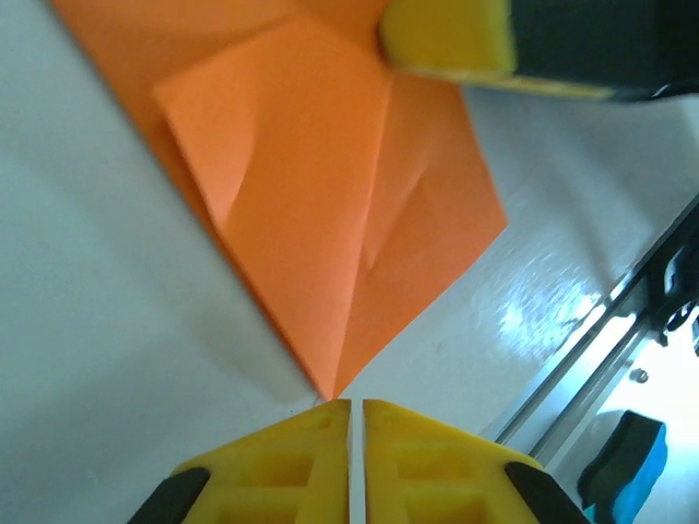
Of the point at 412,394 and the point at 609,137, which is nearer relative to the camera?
the point at 412,394

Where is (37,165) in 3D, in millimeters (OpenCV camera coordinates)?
(-62, -19, 84)

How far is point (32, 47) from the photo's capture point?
81 mm

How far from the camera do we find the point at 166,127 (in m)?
0.096

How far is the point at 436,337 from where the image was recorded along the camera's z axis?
0.159 m

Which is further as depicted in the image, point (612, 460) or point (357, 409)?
point (612, 460)

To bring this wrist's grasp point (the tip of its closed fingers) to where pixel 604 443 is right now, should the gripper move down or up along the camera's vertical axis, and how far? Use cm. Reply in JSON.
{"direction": "down", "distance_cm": 7.4}

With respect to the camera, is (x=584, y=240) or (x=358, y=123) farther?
(x=584, y=240)

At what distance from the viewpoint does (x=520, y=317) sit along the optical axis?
188 mm

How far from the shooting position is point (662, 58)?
0.096 metres

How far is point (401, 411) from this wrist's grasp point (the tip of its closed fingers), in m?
0.014

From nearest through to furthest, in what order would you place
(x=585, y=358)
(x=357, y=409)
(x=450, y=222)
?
(x=357, y=409) → (x=450, y=222) → (x=585, y=358)

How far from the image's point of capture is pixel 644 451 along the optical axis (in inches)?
9.63

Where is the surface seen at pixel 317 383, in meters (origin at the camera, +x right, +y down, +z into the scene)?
(-0.010, 0.037, 0.129)

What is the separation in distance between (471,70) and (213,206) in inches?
2.79

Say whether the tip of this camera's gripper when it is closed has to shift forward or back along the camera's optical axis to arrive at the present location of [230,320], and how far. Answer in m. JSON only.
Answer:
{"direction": "forward", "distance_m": 0.018}

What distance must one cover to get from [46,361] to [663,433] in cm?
31.5

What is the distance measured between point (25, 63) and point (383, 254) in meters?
0.099

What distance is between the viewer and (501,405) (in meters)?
0.191

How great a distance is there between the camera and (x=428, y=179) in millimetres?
145

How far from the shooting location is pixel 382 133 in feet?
0.429

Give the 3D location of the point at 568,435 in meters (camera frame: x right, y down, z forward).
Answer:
(0.118, 0.094, 0.230)

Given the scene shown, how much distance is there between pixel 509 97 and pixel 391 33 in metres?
0.066

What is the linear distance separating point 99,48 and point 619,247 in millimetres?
251

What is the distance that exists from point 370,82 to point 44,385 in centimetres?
11.2

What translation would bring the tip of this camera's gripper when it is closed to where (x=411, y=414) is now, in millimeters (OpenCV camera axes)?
(10, -6, -12)

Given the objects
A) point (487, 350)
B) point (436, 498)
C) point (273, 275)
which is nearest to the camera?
point (436, 498)
